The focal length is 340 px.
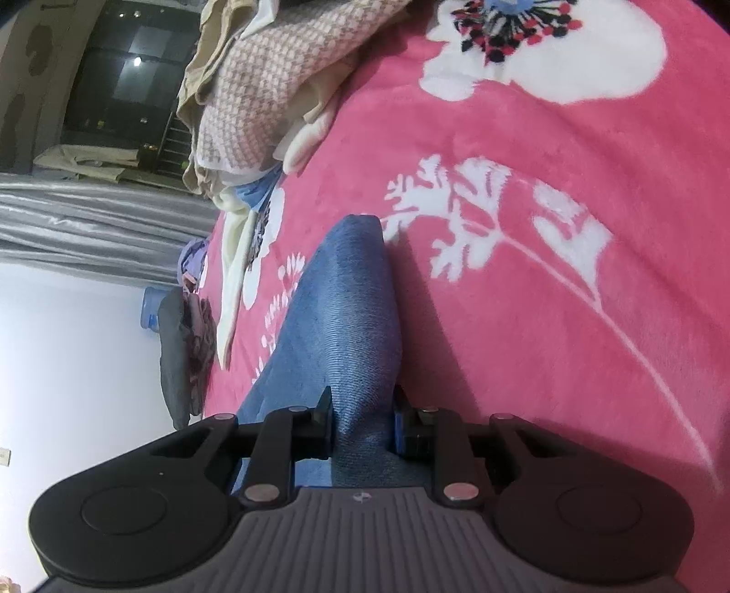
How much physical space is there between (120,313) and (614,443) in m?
2.232

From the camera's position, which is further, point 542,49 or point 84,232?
point 84,232

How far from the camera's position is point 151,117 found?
94.46 inches

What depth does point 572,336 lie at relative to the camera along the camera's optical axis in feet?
0.356

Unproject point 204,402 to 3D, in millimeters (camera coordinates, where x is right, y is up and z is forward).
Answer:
(-381, -210, 735)

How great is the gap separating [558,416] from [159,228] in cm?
196.5

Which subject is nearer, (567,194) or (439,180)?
(567,194)

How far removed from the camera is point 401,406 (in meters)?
0.105

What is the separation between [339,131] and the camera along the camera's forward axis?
31.3 centimetres

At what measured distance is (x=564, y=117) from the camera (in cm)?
11.4

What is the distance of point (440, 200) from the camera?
17.8 cm

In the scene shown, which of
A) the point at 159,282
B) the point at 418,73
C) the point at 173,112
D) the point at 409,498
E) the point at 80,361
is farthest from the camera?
the point at 173,112

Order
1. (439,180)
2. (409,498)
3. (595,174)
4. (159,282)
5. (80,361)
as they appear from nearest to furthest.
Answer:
(409,498), (595,174), (439,180), (80,361), (159,282)

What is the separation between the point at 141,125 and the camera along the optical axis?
238.3cm

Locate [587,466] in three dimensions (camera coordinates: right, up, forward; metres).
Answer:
(0.049, -0.033, 0.057)

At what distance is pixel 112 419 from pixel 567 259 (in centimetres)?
176.6

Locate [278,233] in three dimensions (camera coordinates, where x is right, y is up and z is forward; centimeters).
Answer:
(-11.0, 10.3, 41.9)

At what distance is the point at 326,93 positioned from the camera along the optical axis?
319 mm

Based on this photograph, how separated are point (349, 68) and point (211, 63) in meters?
0.176

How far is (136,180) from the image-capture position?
2232 mm

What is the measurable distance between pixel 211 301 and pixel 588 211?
848mm

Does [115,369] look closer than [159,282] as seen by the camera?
Yes

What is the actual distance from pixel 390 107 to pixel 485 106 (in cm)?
10.9
